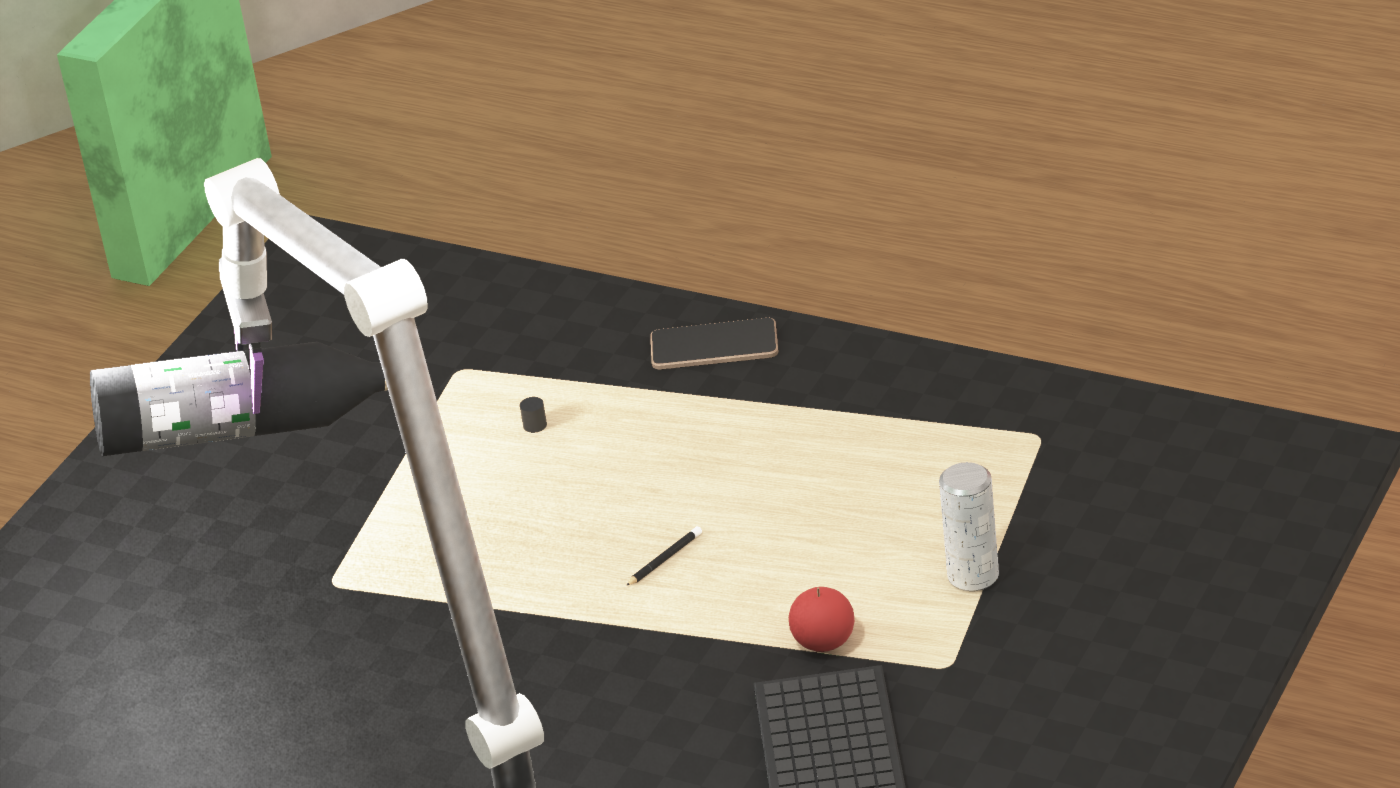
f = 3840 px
3D distance between the point at (848, 717) and the can near (969, 526) - 0.8 feet
straight-line distance the phone near (714, 343) to the point at (537, 67) - 6.8 feet
the bottle near (226, 396) / the cap near (533, 414) distance - 1.5 feet
depth to the can near (969, 526) - 12.7 feet
the point at (848, 717) distance from viewpoint - 12.4 feet
the point at (186, 302) depth - 19.3 feet
deeper of the bottle near (226, 396) and the point at (537, 67) - the point at (537, 67)
